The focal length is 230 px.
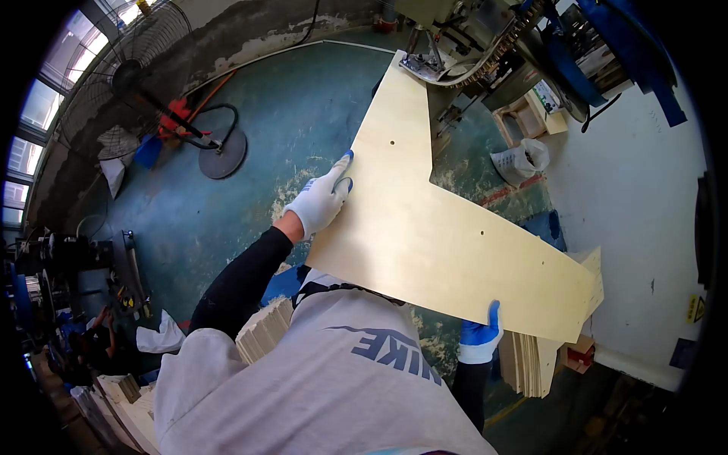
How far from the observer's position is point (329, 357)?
0.223 meters

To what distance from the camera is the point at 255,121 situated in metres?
1.399

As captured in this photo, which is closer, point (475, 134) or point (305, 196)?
point (305, 196)

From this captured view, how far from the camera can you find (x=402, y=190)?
40.5cm

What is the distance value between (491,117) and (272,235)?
77.78 inches

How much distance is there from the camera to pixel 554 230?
1401 mm

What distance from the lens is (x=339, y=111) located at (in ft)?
4.868

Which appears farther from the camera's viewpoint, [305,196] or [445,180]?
[445,180]

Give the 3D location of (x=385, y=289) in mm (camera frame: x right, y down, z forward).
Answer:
(44, 100, 393)

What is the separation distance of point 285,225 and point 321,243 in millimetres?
75

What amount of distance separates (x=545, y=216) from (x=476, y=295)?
1.652 metres

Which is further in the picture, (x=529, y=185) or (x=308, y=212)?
(x=529, y=185)

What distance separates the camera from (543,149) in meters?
1.120

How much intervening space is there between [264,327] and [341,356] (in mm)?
766

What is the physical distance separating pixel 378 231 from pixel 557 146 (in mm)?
1949

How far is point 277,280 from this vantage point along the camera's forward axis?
1400mm

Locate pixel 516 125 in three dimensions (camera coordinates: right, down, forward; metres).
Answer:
(1.397, -0.943, 1.567)

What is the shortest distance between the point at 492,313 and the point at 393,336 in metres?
0.227

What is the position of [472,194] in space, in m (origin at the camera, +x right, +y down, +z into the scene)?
(0.795, -0.257, 1.497)

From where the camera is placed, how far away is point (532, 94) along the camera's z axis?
105.5 centimetres

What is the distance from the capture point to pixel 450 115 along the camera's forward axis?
3.375ft
